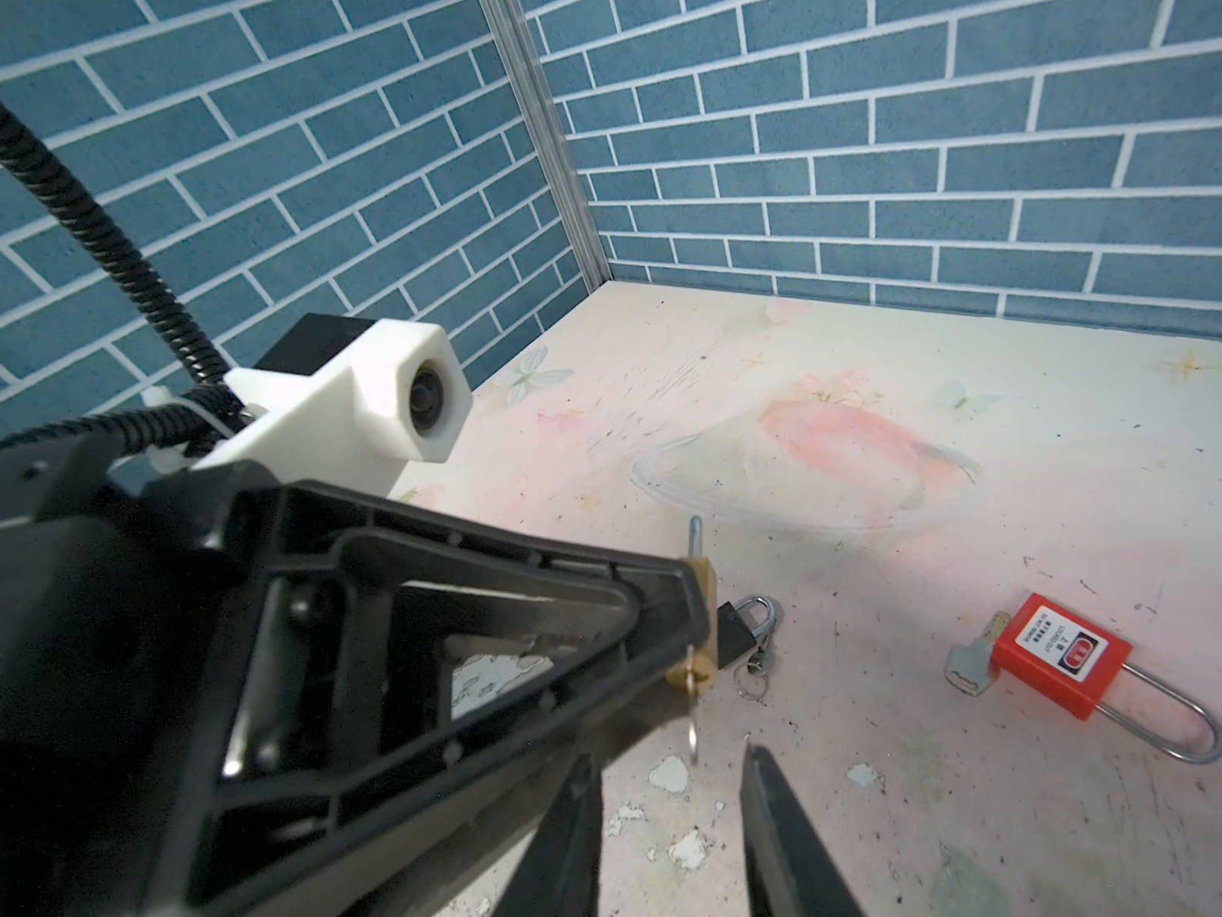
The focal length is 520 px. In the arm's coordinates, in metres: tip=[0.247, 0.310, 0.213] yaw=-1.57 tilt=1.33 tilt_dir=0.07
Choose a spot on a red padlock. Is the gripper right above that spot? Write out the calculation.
Red padlock: at (1057, 649)
Spot straight below the gripper: below the picture
Gap right in the picture ≈ 0.157 m
Gap up in the picture ≈ 0.102 m
Picture right, in the arm's axes = (cos(yaw), sin(yaw)) = (cos(-1.57), sin(-1.57)) = (0.001, -1.000)
Picture up, in the arm's axes = (-sin(yaw), cos(yaw)) = (1.000, 0.001)
Move = gap right · picture right + gap up · picture up = 0.157 · (0.001, -1.000) + 0.102 · (1.000, 0.001) = (0.102, -0.157) m
New position = tip + move = (0.247, 0.310) + (0.102, -0.157) = (0.349, 0.153) m
Distance to move = √(0.102² + (-0.157)²) = 0.187 m
Lined up (within 0.02 m)? 0.187 ≥ 0.02, so no
